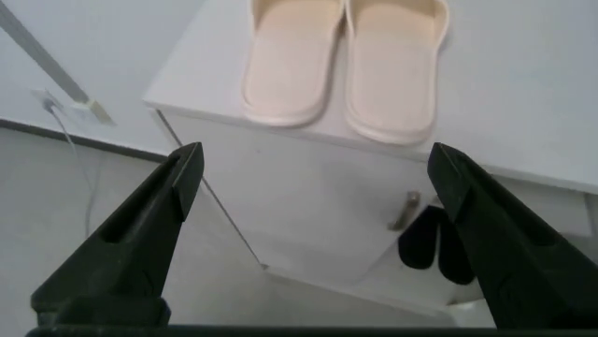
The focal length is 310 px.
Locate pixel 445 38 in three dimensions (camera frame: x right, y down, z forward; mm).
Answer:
(151, -133, 311)

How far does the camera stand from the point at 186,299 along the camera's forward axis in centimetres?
85.4

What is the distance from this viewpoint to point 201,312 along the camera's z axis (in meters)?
0.83

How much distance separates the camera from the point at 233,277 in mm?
861

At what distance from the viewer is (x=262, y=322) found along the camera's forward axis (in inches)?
31.43

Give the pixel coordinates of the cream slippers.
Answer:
(381, 70)

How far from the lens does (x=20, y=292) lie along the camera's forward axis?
0.92 m

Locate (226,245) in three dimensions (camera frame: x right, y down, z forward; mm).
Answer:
(-211, 228, 899)

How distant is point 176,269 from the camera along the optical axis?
88.4 cm

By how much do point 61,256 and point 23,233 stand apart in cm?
18.3

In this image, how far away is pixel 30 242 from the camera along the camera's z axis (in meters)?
0.98

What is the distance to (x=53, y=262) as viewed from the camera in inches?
37.05

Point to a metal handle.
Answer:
[405,212]

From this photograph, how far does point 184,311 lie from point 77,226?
1.565ft
